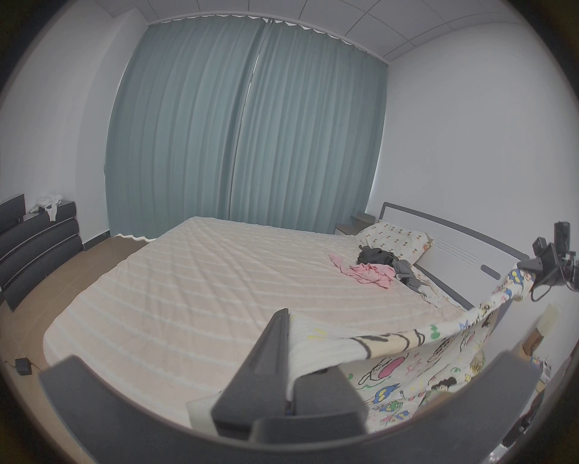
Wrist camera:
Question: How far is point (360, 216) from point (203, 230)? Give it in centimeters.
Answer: 179.0 centimeters

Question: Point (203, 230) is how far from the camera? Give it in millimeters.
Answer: 1079 millimeters

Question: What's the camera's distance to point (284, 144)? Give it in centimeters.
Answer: 147.6 centimeters

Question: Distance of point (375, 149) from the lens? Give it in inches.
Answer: 66.2 inches

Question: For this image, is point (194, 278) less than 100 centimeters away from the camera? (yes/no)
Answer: yes

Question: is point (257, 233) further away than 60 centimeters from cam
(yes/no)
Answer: yes

